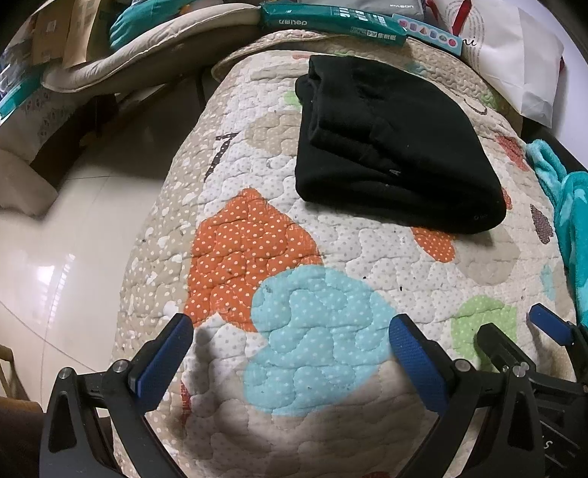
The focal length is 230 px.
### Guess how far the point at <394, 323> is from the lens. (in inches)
4.2 inches from the camera.

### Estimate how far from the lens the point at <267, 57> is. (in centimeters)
Roughly 32.9 centimeters from the viewpoint.

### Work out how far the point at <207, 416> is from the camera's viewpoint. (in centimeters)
The depth is 9.1 centimeters.

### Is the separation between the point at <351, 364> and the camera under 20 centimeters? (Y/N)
Y.

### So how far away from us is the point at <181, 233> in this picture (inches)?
The depth is 6.1 inches.

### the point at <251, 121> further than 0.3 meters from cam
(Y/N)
N.

